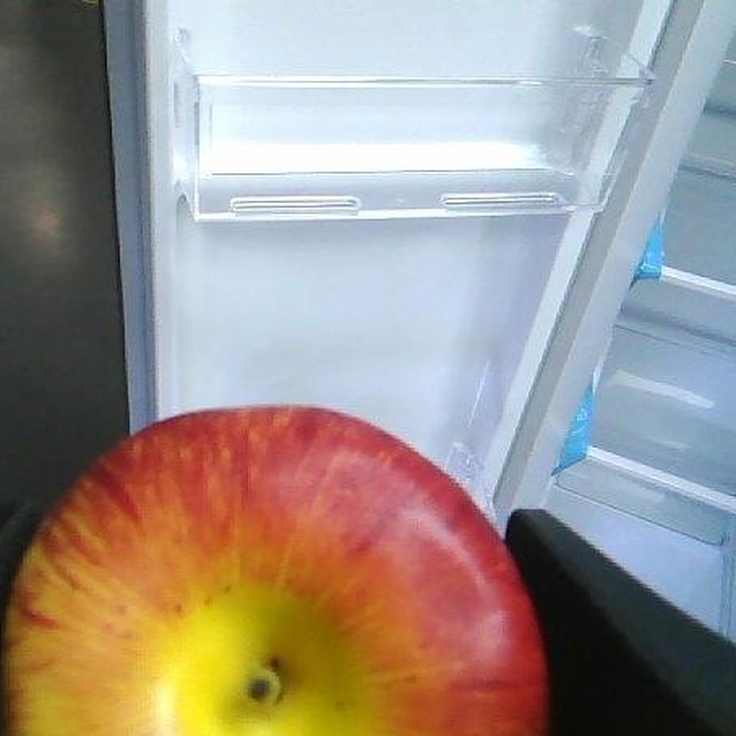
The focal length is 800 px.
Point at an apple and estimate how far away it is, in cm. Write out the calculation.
Location: (271, 602)
Edges: (13, 592), (526, 592)
Size in the image = 526 - 13 = 513 px
Physical size ≈ 5.9 cm
Distance = focal length · physical size / size in the image = 800 · 5.9 / 513 = 9.2 cm
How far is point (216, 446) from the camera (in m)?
0.098
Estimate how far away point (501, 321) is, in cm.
65.7
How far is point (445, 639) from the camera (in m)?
0.088
